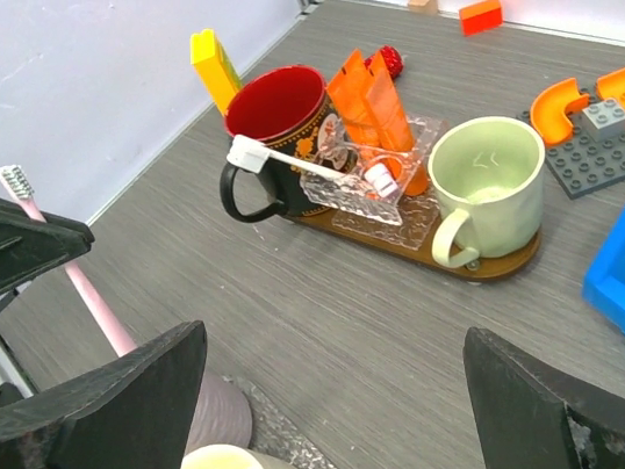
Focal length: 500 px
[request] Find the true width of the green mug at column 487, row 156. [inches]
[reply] 3.1 inches
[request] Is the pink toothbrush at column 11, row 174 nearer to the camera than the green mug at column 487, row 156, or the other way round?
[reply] The pink toothbrush
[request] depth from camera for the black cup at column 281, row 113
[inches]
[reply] 20.9 inches
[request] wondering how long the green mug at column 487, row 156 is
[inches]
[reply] 4.5 inches
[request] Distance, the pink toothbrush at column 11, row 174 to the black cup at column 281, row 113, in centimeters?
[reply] 29.9 centimeters
